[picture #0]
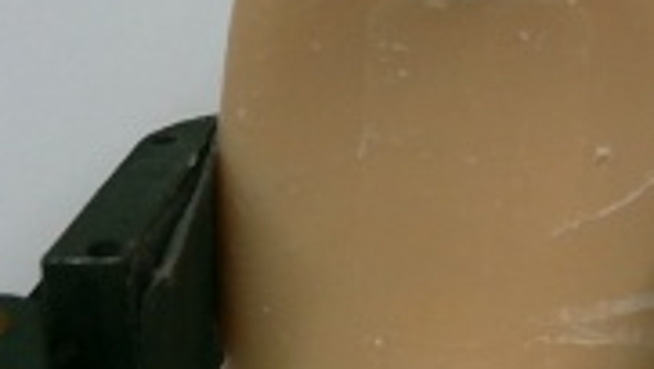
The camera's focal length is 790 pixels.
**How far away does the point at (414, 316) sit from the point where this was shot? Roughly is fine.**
8 cm

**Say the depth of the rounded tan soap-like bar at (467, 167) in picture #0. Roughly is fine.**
8 cm

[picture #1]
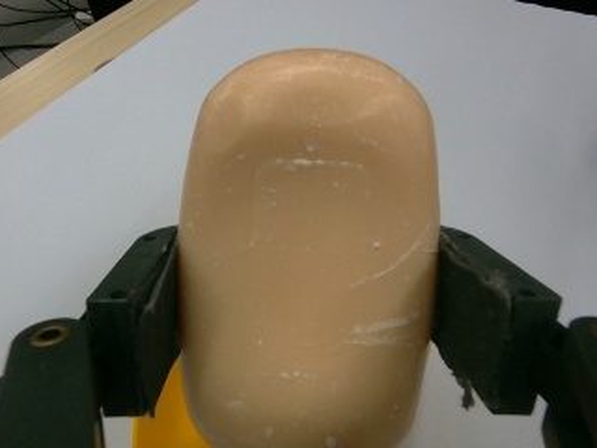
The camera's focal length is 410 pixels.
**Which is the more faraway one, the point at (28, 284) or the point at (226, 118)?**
the point at (28, 284)

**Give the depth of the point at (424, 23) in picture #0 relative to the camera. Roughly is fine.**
8 cm

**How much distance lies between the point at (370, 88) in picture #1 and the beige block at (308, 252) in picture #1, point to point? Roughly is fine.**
3 cm

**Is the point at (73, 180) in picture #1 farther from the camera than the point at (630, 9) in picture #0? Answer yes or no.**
yes

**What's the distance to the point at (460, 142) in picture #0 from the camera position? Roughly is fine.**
8 cm

